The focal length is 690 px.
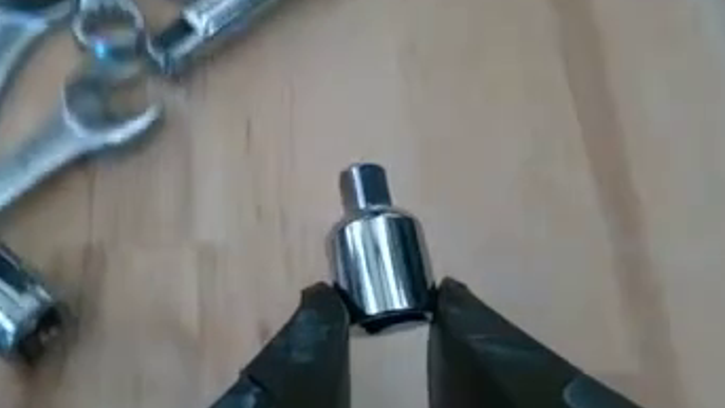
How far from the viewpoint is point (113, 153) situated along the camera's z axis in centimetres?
14.8

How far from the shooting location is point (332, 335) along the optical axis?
0.086 metres

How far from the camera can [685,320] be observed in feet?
0.507

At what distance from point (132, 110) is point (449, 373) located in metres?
0.101

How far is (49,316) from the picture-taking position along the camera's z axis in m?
0.124

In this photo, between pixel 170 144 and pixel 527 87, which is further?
pixel 527 87

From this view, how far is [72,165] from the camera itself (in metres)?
0.146

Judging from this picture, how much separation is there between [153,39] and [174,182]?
0.035 metres

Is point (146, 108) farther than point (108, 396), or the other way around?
point (146, 108)

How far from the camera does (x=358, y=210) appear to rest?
10.6 cm

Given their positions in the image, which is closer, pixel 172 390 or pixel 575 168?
pixel 172 390

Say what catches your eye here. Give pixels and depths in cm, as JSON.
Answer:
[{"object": "small shiny steel socket", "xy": [377, 263], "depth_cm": 10.0}]

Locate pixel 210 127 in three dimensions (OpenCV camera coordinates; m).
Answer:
(-0.035, -0.018, 0.156)

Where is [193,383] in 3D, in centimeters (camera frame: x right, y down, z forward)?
(-3.3, 3.5, 13.1)

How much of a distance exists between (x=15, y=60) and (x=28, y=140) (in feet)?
0.081

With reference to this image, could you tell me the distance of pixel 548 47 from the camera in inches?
7.20

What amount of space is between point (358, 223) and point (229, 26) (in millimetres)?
82

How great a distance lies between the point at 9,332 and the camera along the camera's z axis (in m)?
0.117
